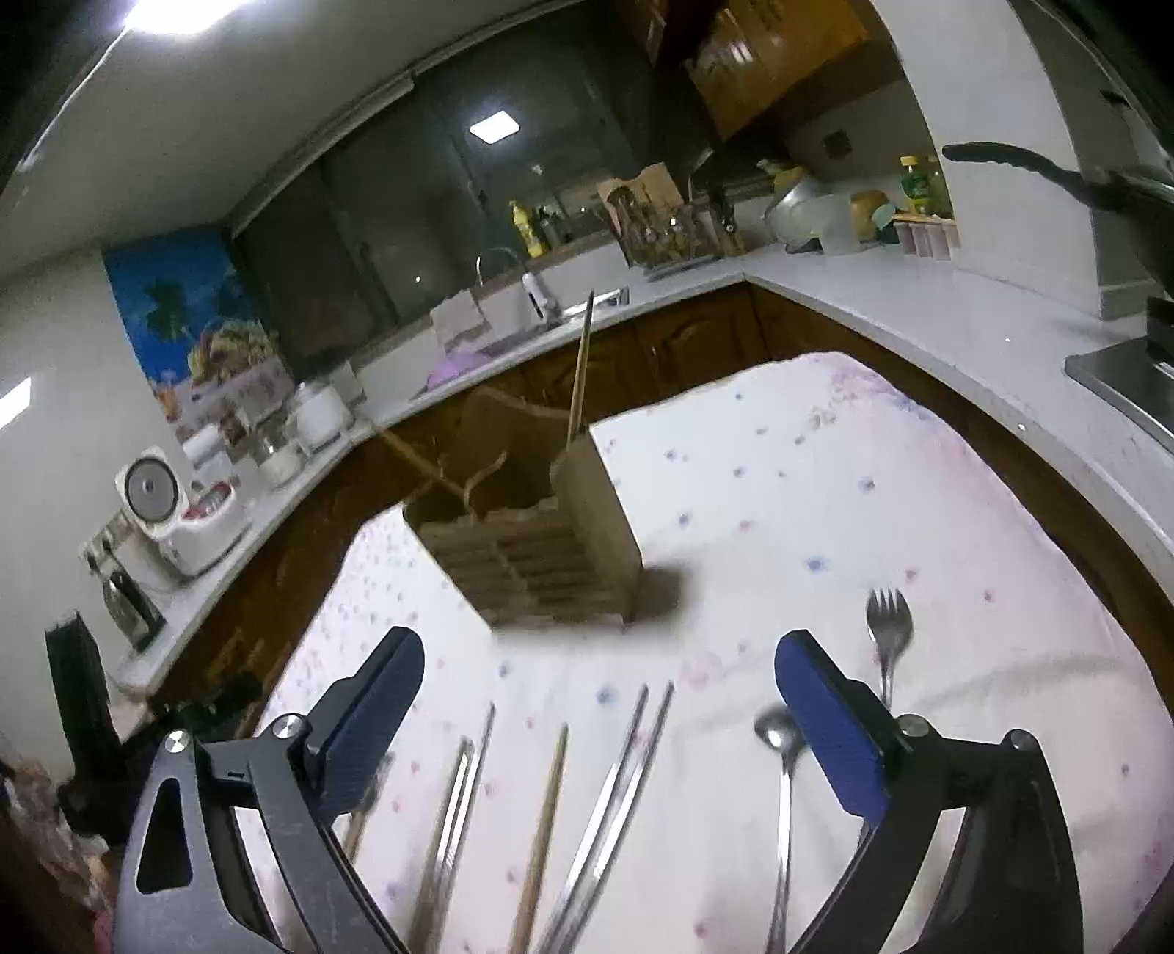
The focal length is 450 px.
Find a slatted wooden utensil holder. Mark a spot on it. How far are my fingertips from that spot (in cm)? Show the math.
Where the fingertips would meet: at (599, 629), depth ≈ 12.9 cm
Slatted wooden utensil holder: at (536, 541), depth ≈ 30.6 cm
Ahead = object depth - fingertip depth = 30.6 - 12.9 = 17.7 cm
Right of the fingertips ≈ -4.2 cm
Down from the fingertips ≈ -1.1 cm
Distance = √(ahead² + right² + down²) = √(17.7² + (-4.2)² + (-1.1)²) = 18.2 cm
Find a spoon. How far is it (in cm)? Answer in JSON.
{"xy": [776, 726], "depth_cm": 21.6}
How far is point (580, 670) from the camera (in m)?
0.312
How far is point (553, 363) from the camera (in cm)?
128.9
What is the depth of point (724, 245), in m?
1.375
